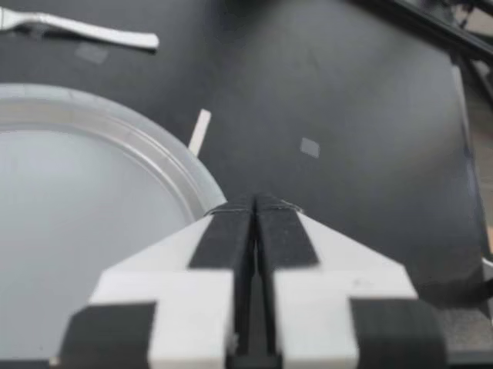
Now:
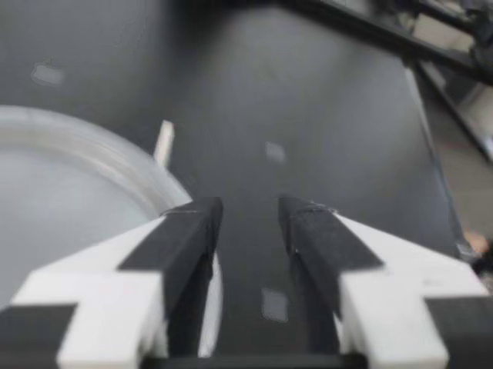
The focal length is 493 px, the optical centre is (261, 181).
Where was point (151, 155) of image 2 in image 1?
[186, 146]
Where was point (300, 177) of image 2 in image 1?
[333, 178]
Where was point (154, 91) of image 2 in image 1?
[194, 76]
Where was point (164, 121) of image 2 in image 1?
[202, 111]
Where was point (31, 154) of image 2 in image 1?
[70, 136]
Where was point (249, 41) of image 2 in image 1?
[294, 28]
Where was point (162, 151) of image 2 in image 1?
[197, 141]
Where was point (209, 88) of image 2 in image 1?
[250, 76]
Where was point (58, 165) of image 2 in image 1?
[95, 150]
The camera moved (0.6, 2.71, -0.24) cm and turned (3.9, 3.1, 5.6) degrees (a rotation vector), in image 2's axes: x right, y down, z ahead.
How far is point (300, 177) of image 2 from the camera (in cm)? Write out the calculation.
In image 1: (333, 178)
Lens distortion: small
With the camera's turn undone = (333, 178) rotated by (-3.9, -3.1, -5.6) degrees = (307, 206)
Shift in y = 206 - 177 = 29 px
Pixels from centre = 206 - 181 = 25 px
Depth = (focal length * move down - pixels from centre * move ahead) / shift = (493 * 2.71 - 25 * (-0.24)) / 29 = (1336.03 - (-6)) / 29 = 1342.03 / 29 = 46.3 cm
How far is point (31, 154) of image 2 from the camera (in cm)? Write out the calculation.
In image 1: (70, 136)
Lens distortion: small
With the camera's turn undone = (70, 136) rotated by (-3.9, -3.1, -5.6) degrees = (37, 190)
Shift in y = 190 - 154 = 36 px
Pixels from centre = 190 - 181 = 9 px
Depth = (focal length * move down - pixels from centre * move ahead) / shift = (493 * 2.71 - 9 * (-0.24)) / 36 = (1336.03 - (-2.16)) / 36 = 1338.19 / 36 = 37.2 cm
